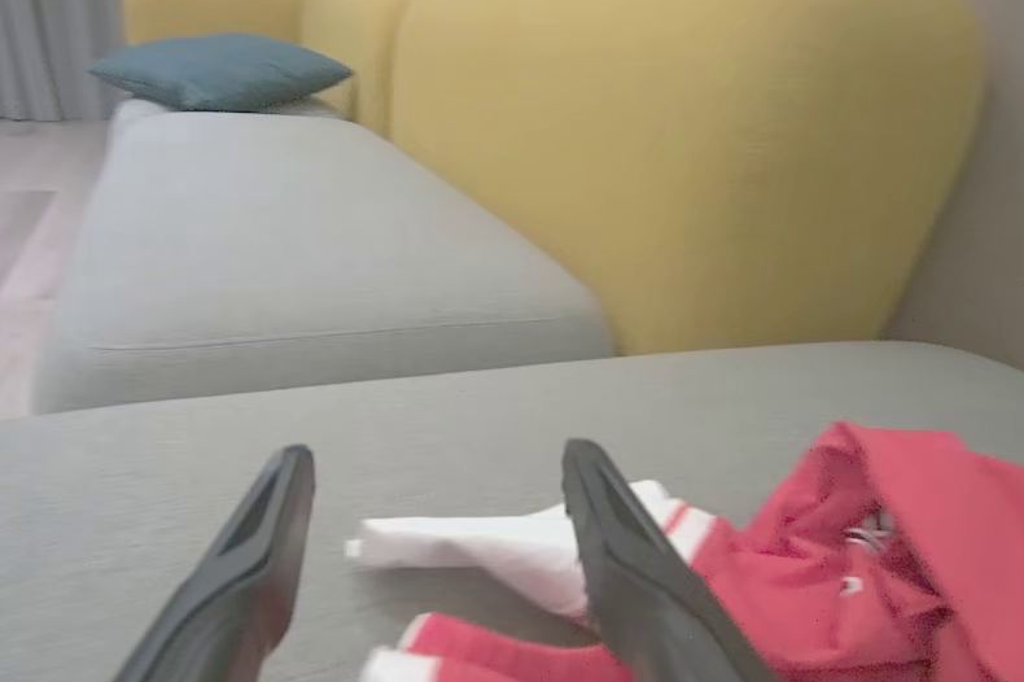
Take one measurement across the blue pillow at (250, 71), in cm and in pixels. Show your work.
True size ≈ 64.3 cm
Edges: (91, 71), (350, 71)
Size in pixels = 350 − 91 = 259 px
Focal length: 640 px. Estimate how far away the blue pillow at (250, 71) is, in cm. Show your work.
Depth = focal length × true size / size in pixels = 640 × 64.3 / 259 = 158.9 cm
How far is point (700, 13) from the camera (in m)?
0.596
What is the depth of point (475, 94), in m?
1.046
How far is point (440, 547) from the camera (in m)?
0.223
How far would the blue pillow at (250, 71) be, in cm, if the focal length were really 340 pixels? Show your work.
Depth = focal length × true size / size in pixels = 340 × 64.3 / 259 = 84.4 cm
